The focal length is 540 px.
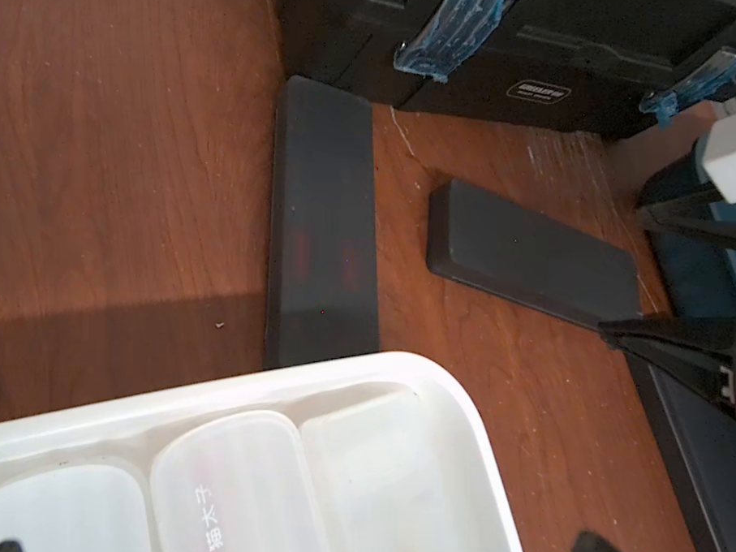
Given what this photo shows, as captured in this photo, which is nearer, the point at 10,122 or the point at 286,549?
the point at 286,549

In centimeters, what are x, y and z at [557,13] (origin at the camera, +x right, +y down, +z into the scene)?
(12.0, -16.0, 36.3)

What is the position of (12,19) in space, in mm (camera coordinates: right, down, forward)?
(-223, -151, 310)

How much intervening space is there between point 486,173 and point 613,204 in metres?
0.154

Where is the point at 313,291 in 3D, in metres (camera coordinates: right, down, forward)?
(-0.036, 0.009, 0.340)

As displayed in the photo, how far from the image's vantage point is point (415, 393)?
0.992 ft

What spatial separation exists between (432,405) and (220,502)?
0.122 m

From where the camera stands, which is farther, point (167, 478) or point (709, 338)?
point (709, 338)

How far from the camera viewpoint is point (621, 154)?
587 mm

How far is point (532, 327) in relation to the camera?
1.493 feet

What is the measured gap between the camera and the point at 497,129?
504 millimetres

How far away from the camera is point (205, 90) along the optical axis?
0.366 metres

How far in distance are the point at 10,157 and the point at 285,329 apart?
184 millimetres

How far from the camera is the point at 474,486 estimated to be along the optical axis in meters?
0.309

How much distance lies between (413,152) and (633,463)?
0.287 metres

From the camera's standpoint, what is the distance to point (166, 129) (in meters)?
0.343

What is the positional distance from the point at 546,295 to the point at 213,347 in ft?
0.855

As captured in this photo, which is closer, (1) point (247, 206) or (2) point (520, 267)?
(1) point (247, 206)

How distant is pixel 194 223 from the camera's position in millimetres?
335

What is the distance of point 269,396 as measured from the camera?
255 mm

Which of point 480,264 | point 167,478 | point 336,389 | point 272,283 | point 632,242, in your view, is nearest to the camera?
point 167,478

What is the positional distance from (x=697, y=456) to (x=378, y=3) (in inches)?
15.87

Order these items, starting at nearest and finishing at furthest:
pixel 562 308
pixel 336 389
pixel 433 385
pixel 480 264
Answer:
pixel 336 389 → pixel 433 385 → pixel 480 264 → pixel 562 308
